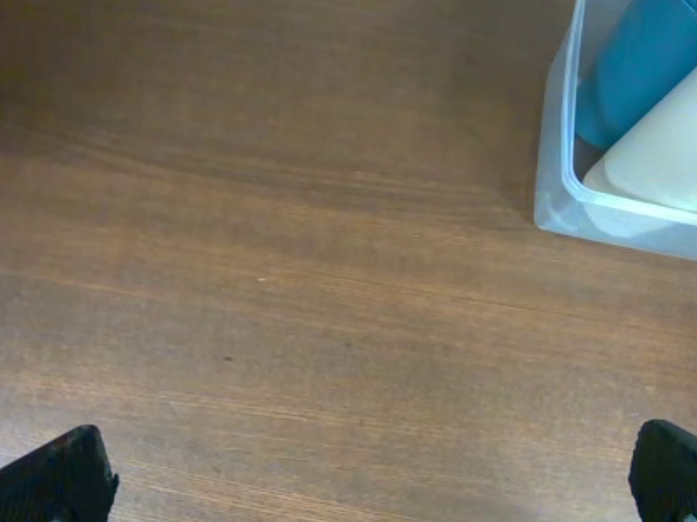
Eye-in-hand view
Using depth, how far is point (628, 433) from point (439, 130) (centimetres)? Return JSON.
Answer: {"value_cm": 28.7}
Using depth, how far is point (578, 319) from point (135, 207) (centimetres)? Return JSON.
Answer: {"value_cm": 36.6}
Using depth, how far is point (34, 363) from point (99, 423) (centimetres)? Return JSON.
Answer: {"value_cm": 6.8}
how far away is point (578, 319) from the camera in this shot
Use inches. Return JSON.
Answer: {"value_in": 16.6}
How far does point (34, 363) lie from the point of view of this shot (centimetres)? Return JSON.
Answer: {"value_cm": 41.2}
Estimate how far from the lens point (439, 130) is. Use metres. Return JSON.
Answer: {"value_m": 0.470}
